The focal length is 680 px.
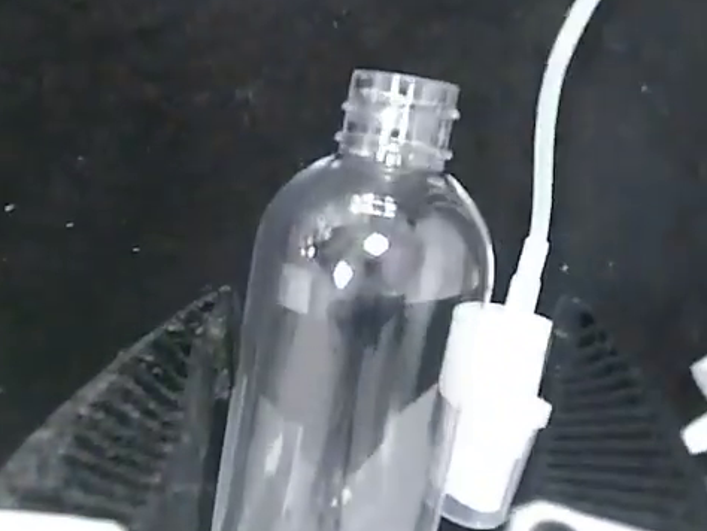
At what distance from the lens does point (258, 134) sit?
13.0 centimetres

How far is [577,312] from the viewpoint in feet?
0.390

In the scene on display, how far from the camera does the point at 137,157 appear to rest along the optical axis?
130 mm

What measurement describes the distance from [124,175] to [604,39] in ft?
0.311

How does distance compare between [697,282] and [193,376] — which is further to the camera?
[697,282]

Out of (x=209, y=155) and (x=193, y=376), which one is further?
(x=209, y=155)

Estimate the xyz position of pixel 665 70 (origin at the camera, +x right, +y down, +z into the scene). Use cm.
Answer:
(5.7, -3.6, 12.8)

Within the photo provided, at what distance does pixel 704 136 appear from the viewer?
0.434 feet

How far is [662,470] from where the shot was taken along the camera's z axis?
91 millimetres

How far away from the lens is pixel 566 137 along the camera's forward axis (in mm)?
131

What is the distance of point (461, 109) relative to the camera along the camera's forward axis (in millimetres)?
129

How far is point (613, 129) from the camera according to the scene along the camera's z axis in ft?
0.430

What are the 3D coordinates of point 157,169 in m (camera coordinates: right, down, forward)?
(-0.039, -0.019, 0.131)

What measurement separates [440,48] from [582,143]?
3.3cm

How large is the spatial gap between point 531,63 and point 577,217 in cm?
3.1

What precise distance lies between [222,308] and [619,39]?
0.285 ft
